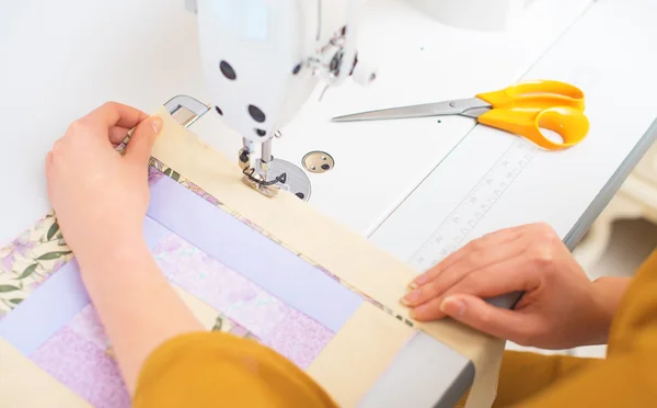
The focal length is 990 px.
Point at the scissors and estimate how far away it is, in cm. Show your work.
Pixel: (510, 111)
Endpoints: (335, 117), (585, 115)
Span in pixels = √((585 - 335)² + (117 - 115)²) = 250 px
Actual span ≈ 20.3 cm
Distance from the camera = focal length × actual span / span in pixels = 990 × 20.3 / 250 = 80.4 cm
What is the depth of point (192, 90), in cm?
82.4
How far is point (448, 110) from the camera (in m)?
0.810
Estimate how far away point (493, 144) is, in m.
0.791
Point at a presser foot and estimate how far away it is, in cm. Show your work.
Pixel: (263, 182)
Endpoints: (242, 177), (279, 188)
Span in pixels = √((279 - 242)² + (188 - 177)²) = 39 px
Actual span ≈ 2.8 cm
Distance from the camera = focal length × actual span / span in pixels = 990 × 2.8 / 39 = 71.1 cm
